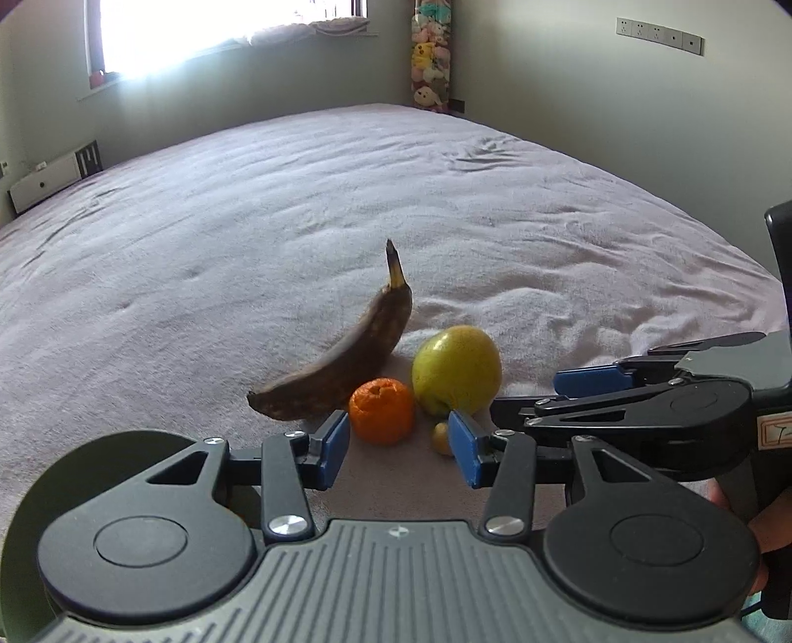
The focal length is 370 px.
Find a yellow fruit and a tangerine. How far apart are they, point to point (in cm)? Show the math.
Yellow fruit: at (458, 365), depth ≈ 23.9 cm
Tangerine: at (380, 407), depth ≈ 23.7 cm
Offset across the image ≈ 5.7 cm
Depth offset = 23.9 - 23.7 = 0.2 cm
Distance = sqrt(offset across the image^2 + depth offset^2) = sqrt(5.7^2 + 0.2^2) = 5.7 cm
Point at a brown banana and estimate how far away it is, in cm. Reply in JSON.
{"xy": [322, 387], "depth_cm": 25.3}
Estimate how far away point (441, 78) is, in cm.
202.5
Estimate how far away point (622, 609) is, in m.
0.03
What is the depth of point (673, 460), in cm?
8.8
